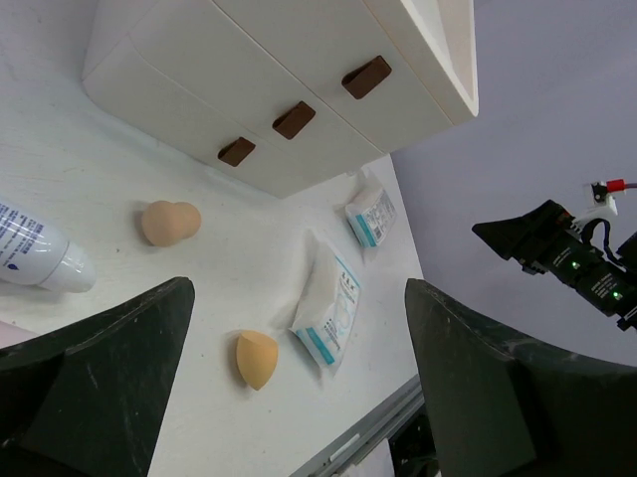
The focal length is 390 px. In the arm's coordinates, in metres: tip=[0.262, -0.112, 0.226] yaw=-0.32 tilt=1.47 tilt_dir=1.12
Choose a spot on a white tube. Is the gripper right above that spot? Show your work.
White tube: at (38, 255)
Spot straight below the gripper: (56, 360)
Offset right in the picture ≈ -0.043 m
Offset up in the picture ≈ 0.049 m
Picture right, in the arm's axes = (cos(yaw), sin(yaw)) = (cos(-0.32), sin(-0.32)) = (0.949, -0.315)
Picture up, in the arm's axes = (-sin(yaw), cos(yaw)) = (0.315, 0.949)
Move = offset right × picture right + offset up × picture up = -0.043 × (0.949, -0.315) + 0.049 × (0.315, 0.949) = (-0.025, 0.060) m
Goal = tip + move = (0.262, -0.112) + (-0.025, 0.060) = (0.237, -0.052) m
Distance to move = √((-0.025)² + 0.060²) = 0.065 m
Lined up (within 0.02 m)? 0.065 ≥ 0.02, so no
